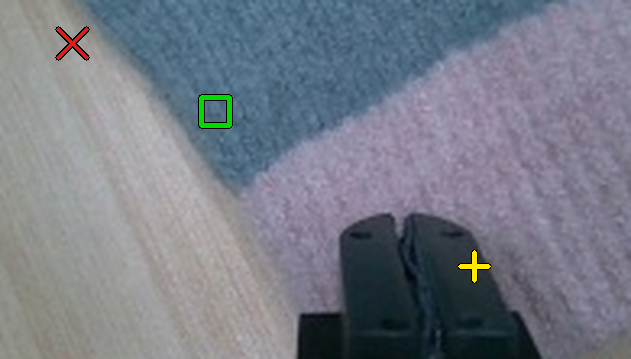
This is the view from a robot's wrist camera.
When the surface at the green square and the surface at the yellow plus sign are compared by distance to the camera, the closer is the surface at the yellow plus sign.
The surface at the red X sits 14.2 centimeters from the camera.
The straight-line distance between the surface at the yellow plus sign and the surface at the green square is 6.3 centimeters.
